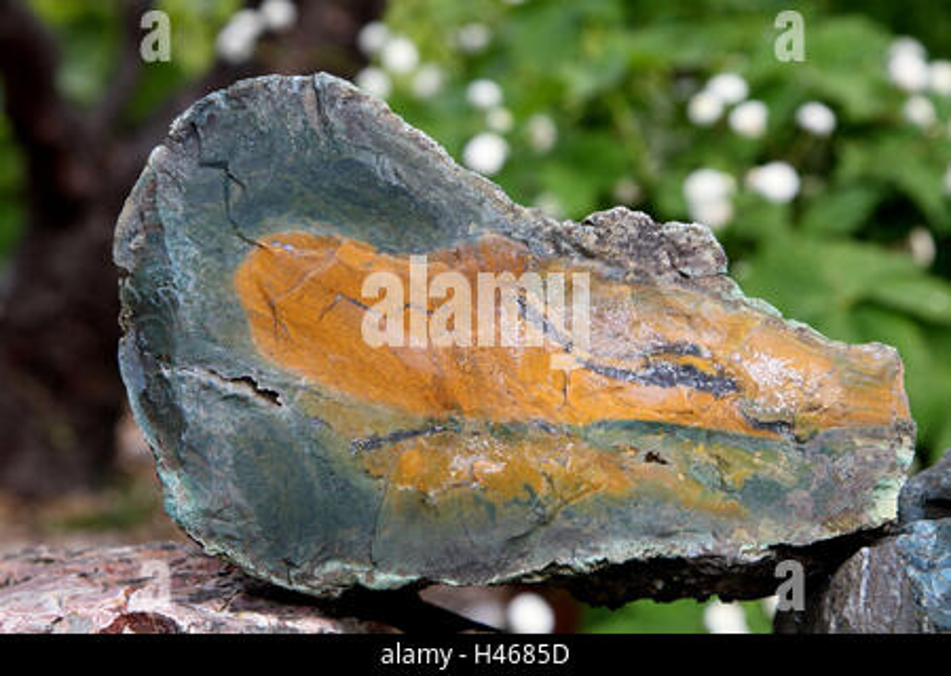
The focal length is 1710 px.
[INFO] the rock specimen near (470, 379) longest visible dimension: 236 millimeters.
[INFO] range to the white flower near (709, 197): 766 millimeters.
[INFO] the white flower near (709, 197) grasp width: 27 millimeters.
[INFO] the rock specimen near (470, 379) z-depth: 495 millimeters.
